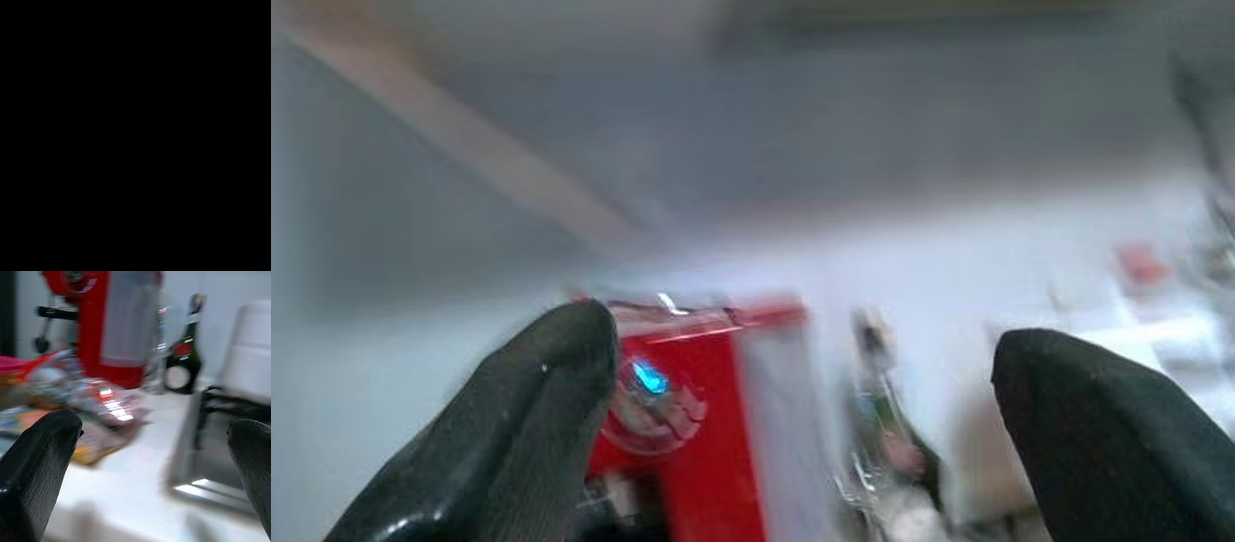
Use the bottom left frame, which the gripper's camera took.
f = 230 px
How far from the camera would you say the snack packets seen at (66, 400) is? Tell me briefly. 239 millimeters.
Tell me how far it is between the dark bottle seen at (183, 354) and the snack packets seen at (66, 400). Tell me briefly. 384 millimeters or so.
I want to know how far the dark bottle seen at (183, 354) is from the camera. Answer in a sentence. It's about 552 millimeters away.
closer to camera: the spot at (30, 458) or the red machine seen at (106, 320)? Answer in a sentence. The spot at (30, 458) is closer to the camera.
